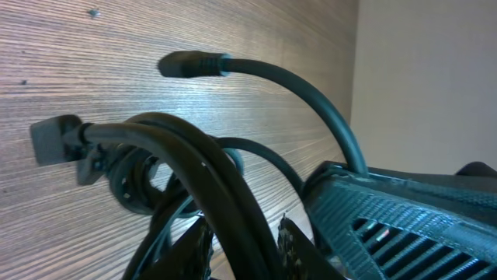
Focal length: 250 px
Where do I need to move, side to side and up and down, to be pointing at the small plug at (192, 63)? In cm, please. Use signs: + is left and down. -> [+2.6, -5.3]
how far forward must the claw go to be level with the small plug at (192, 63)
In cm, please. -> 5.0
